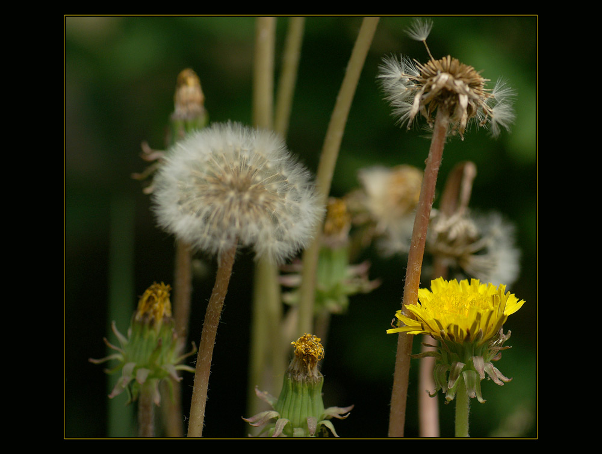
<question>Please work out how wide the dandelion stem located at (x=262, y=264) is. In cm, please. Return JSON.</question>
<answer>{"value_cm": 0.5}</answer>
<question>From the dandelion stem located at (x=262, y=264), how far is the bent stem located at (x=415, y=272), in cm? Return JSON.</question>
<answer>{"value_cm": 8.5}</answer>
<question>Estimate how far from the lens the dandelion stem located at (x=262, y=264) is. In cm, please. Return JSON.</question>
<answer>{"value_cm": 27.7}</answer>
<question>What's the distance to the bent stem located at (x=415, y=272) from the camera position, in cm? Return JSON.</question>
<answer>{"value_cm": 20.2}</answer>
